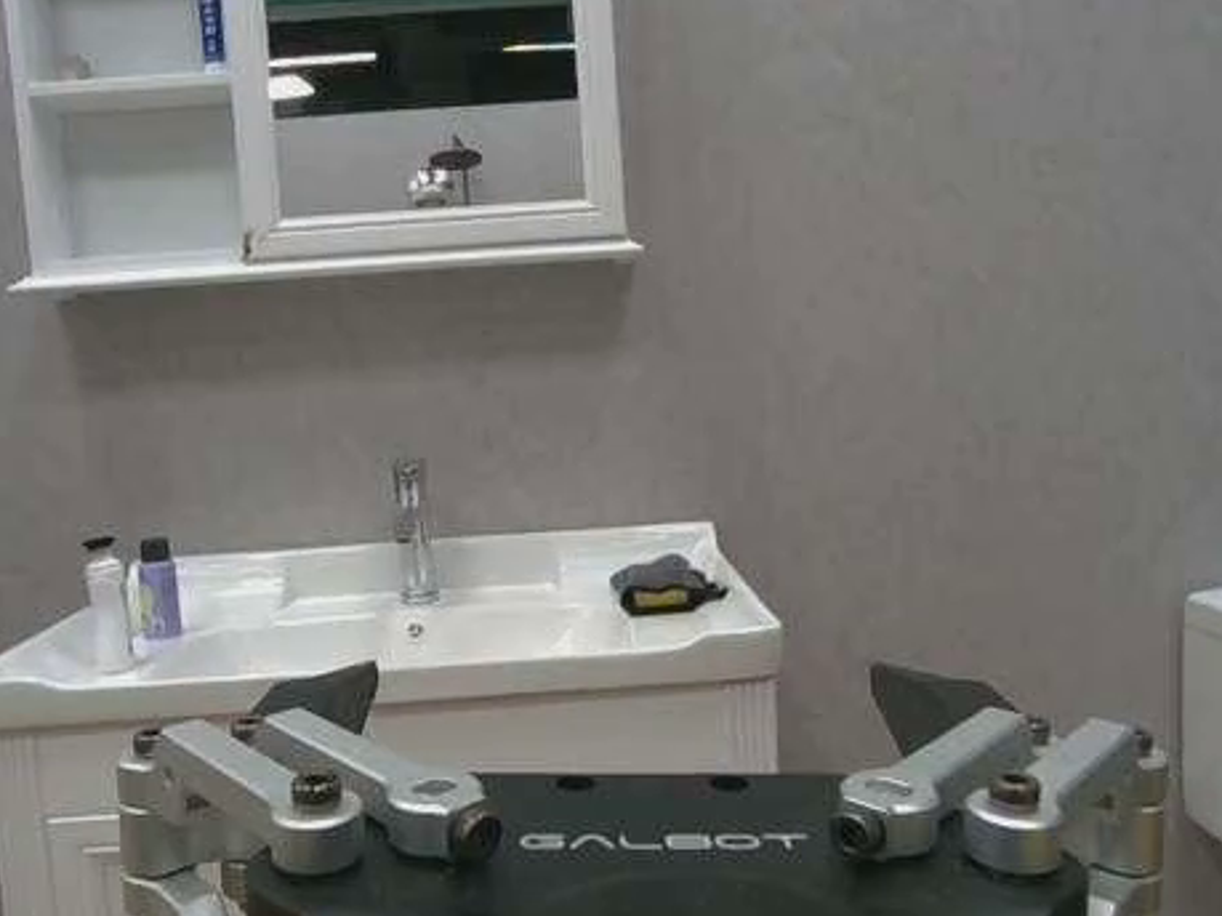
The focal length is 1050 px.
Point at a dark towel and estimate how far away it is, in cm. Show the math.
Location: (664, 587)
Opposite edges: (617, 601), (707, 574)
Span in pixels = √((707 - 617)² + (601 - 574)²) = 94 px
True span ≈ 11.1 cm
Distance from the camera = focal length × true span / span in pixels = 1050 × 11.1 / 94 = 124.0 cm
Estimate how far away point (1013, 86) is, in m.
1.342
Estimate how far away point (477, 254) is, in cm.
126.6
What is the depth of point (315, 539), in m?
1.403
